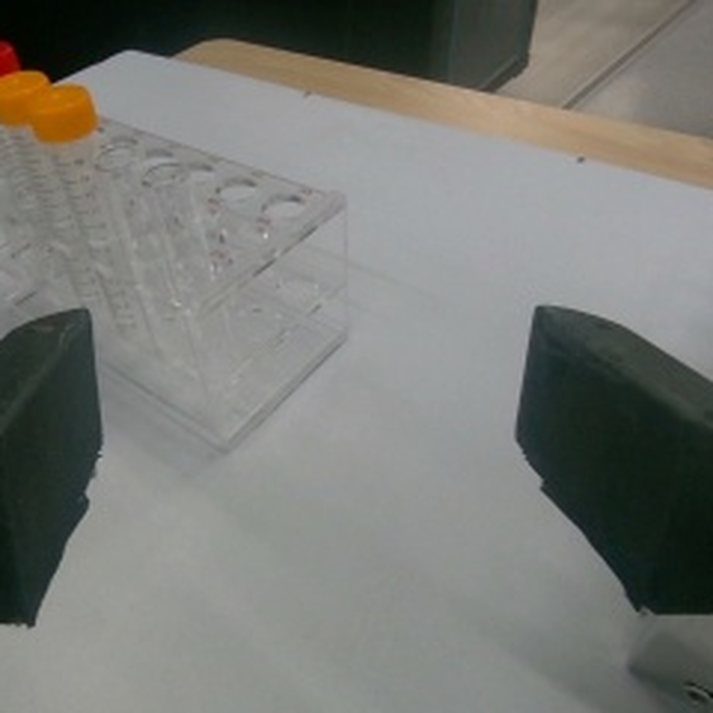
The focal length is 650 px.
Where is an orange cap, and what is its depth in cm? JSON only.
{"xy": [60, 111], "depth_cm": 19.9}
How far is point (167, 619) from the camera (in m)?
0.204
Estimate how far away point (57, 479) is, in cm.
8.5
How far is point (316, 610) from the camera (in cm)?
20.2
